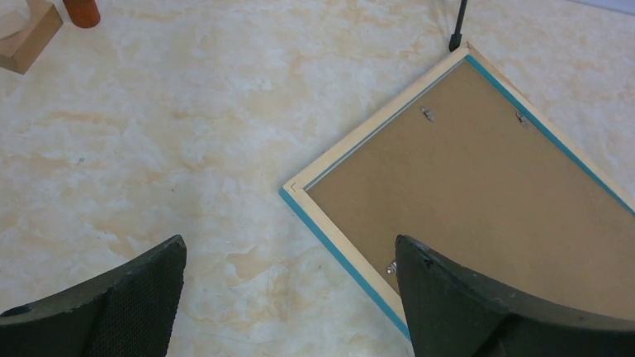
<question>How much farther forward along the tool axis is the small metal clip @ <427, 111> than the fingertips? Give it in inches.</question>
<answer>About 11.1 in</answer>
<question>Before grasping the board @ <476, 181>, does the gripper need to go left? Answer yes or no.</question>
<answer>No</answer>
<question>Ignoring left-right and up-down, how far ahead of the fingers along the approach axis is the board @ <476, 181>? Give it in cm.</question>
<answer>About 20.5 cm</answer>
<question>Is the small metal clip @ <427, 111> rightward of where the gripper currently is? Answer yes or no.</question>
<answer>Yes</answer>
